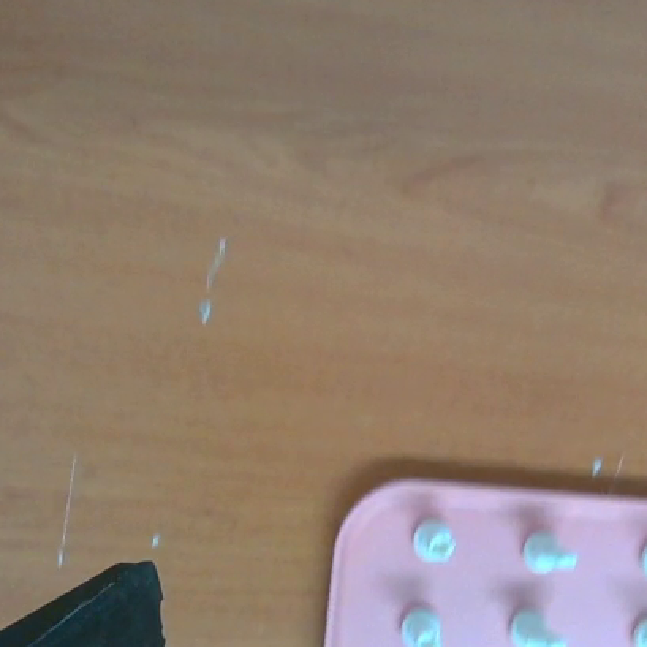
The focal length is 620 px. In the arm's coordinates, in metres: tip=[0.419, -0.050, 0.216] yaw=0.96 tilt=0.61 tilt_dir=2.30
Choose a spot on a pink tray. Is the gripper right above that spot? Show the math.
Pink tray: pixel (594, 603)
Going straight down, the gripper lands at: (355, 518)
Error right in the image ≈ 0.117 m
Error up in the image ≈ -0.043 m
Image right, in the arm's axes = (cos(yaw), sin(yaw)) = (cos(0.96), sin(0.96)) = (0.574, 0.819)
Image up, in the arm's axes = (-sin(yaw), cos(yaw)) = (-0.819, 0.574)
Move = error right × image right + error up × image up = 0.117 × (0.574, 0.819) + (-0.043) × (-0.819, 0.574) = (0.102, 0.071) m
Goal = tip + move = (0.419, -0.050) + (0.102, 0.071) = (0.521, 0.021) m
Distance to move = √(0.102² + 0.071²) = 0.124 m
Lined up (within 0.02 m)? 0.124 ≥ 0.02, so no
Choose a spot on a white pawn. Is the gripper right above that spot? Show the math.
White pawn: pixel (544, 557)
Going straight down, the gripper lands at: (355, 518)
Error right in the image ≈ 0.091 m
Error up in the image ≈ -0.020 m
Image right, in the arm's axes = (cos(yaw), sin(yaw)) = (cos(0.96), sin(0.96)) = (0.574, 0.819)
Image up, in the arm's axes = (-sin(yaw), cos(yaw)) = (-0.819, 0.574)
Move = error right × image right + error up × image up = 0.091 × (0.574, 0.819) + (-0.020) × (-0.819, 0.574) = (0.069, 0.063) m
Goal = tip + move = (0.419, -0.050) + (0.069, 0.063) = (0.488, 0.013) m
Distance to move = √(0.069² + 0.063²) = 0.093 m
Lined up (within 0.02 m)? 0.093 ≥ 0.02, so no
